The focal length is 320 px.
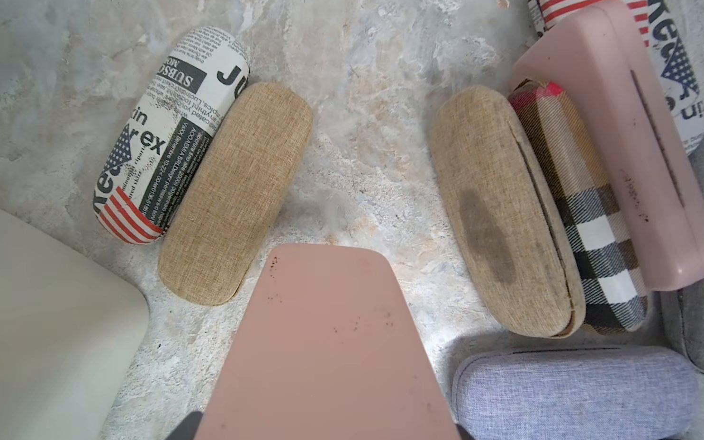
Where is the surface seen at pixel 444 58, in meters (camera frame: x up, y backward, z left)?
(0.116, -0.263, -0.069)

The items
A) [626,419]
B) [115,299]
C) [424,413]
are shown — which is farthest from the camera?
[626,419]

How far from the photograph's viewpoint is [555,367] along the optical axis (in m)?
0.23

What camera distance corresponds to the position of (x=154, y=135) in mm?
208

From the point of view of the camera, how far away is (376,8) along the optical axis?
0.26 m

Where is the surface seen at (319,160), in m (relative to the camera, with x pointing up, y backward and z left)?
(0.043, -0.251, 0.027)

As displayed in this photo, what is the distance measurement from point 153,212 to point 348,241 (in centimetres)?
14.4

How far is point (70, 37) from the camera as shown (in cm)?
23.9

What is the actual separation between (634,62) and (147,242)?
32.7cm

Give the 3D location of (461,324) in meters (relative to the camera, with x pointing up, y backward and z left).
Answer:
(-0.078, -0.255, -0.084)

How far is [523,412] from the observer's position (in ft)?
0.73

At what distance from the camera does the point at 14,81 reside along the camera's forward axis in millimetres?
234

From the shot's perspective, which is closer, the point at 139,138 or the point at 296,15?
the point at 139,138

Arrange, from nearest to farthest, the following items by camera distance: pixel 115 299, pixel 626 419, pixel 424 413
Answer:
pixel 424 413 < pixel 115 299 < pixel 626 419

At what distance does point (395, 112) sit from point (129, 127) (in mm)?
196

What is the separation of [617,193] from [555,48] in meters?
0.09

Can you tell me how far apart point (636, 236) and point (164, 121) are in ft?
1.00

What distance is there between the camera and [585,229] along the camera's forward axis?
0.21m

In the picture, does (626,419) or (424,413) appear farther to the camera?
(626,419)

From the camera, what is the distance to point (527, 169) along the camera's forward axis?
8.29 inches

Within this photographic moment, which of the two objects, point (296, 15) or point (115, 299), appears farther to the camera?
point (296, 15)

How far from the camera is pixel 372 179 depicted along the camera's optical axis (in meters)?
0.25
